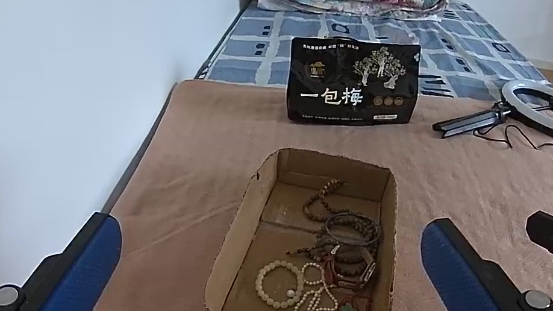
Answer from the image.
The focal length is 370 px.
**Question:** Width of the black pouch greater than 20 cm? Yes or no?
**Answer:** no

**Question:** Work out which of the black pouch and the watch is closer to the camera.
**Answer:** watch

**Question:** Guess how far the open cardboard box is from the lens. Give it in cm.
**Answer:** 38.3

